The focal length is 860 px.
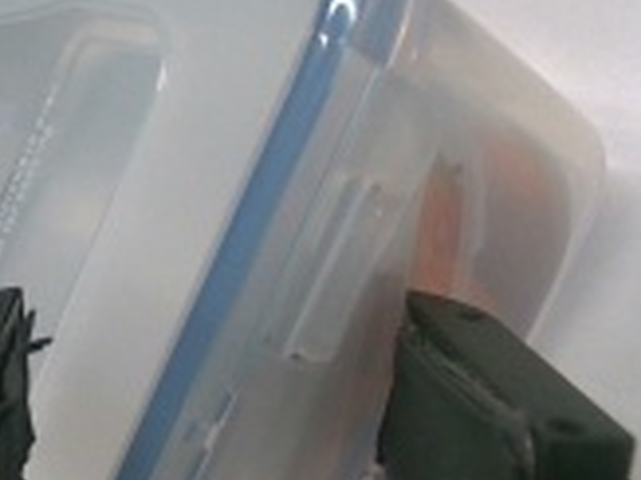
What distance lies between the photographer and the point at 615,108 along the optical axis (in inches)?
6.13

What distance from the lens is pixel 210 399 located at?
0.08 m

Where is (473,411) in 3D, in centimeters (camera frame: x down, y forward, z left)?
(1.5, 7.8, -1.3)

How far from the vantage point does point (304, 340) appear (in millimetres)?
83

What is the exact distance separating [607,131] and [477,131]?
0.07 m

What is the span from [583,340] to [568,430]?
0.07 m

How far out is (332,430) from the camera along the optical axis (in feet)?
0.30

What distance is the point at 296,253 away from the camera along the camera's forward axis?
79 mm

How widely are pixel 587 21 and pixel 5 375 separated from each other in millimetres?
126

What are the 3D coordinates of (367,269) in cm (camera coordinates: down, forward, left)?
(0.3, 8.6, -0.4)

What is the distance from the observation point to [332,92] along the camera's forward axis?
75mm

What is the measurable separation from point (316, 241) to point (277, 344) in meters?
0.01

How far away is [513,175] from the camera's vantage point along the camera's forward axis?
105mm

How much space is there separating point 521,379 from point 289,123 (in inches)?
1.20

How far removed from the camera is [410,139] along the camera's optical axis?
84mm

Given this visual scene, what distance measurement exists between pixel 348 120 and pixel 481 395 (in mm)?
27

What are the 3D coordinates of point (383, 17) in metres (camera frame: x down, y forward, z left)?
(-0.019, 0.076, -0.005)

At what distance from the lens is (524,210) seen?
0.359 feet

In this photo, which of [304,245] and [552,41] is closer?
[304,245]
